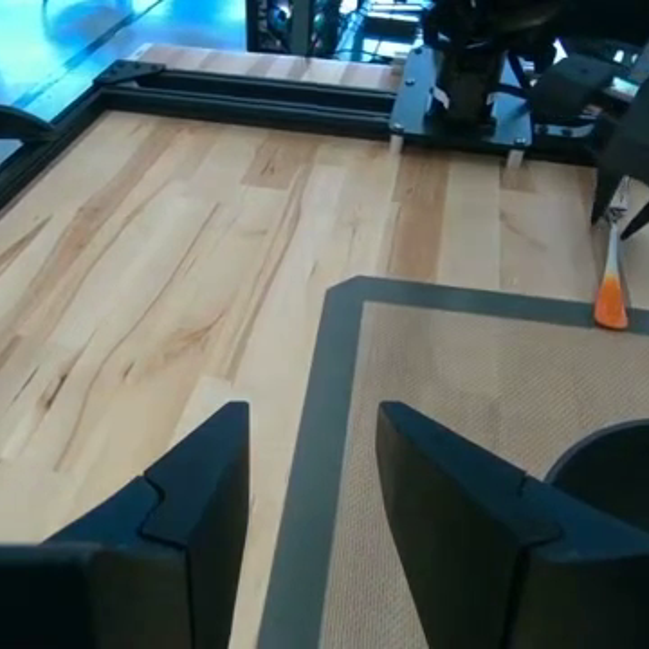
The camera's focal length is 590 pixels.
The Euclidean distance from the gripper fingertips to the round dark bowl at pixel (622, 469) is 19.2 centimetres.
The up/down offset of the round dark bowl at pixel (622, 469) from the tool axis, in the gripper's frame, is 8.0 centimetres down.
